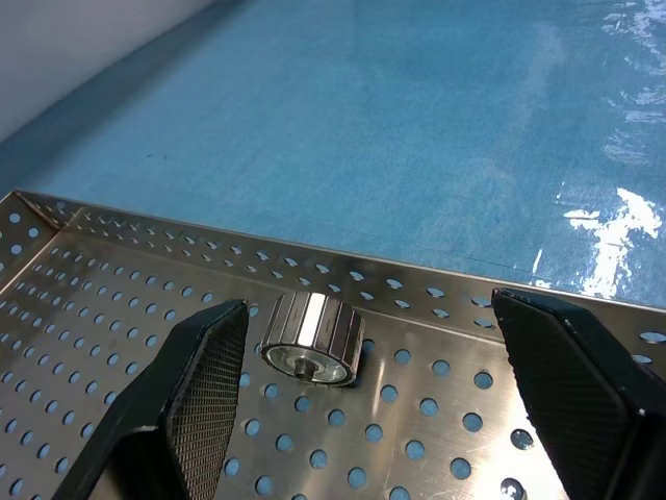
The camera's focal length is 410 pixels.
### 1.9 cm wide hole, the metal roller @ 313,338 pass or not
no

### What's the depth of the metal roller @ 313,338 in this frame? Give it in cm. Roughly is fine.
16

